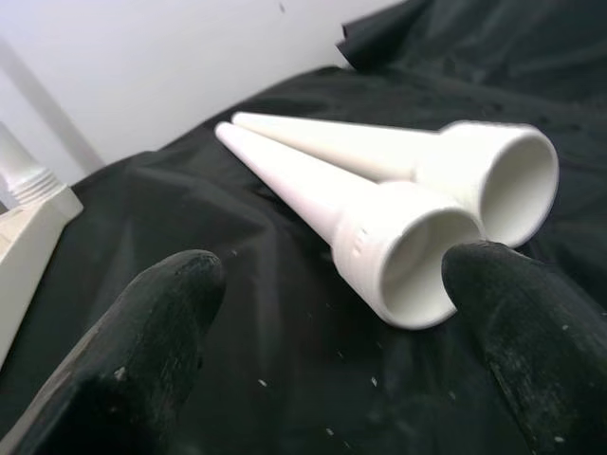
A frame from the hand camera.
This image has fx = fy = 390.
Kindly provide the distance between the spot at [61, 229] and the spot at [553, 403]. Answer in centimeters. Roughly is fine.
49 cm.
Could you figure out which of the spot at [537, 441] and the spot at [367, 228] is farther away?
The spot at [367, 228].
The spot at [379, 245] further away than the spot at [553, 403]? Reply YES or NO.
YES.
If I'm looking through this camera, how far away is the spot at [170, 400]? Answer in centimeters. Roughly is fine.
7 cm.
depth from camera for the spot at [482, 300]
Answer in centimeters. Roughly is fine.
8 cm.
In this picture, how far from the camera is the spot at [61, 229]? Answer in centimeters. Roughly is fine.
43 cm.
